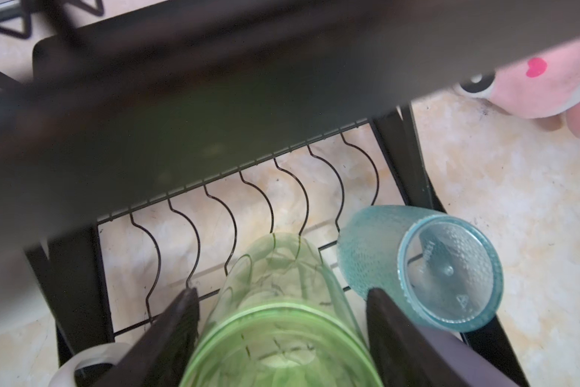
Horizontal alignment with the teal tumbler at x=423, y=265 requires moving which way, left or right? Right, judging by the image.
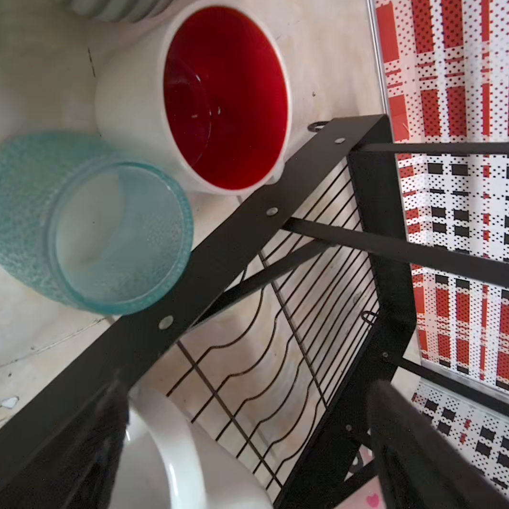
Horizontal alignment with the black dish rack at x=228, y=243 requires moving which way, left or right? Left, judging by the image.
